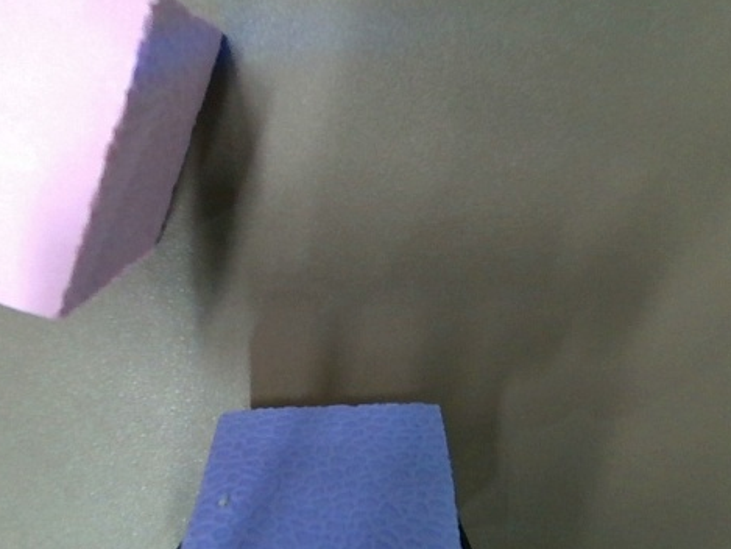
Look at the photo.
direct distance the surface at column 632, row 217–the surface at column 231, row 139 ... 4.4in
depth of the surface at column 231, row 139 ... 6.2in
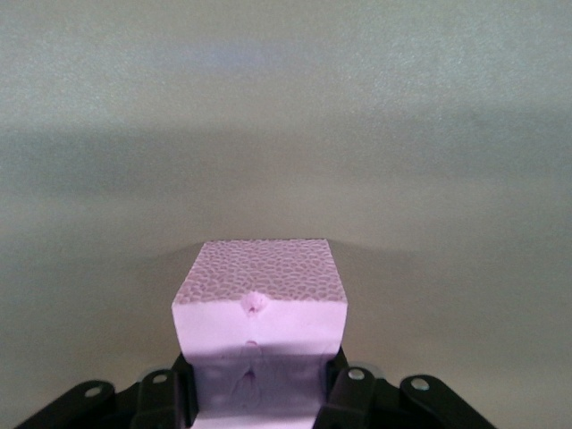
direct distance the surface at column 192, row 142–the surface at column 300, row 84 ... 2.2in
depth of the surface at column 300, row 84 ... 6.0in
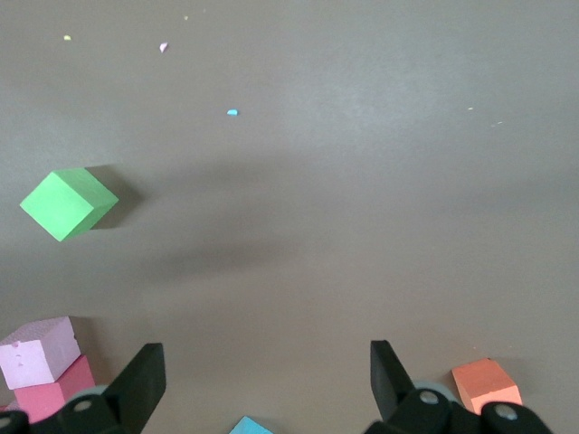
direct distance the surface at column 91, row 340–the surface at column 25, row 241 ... 6.4in
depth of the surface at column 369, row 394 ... 20.1in
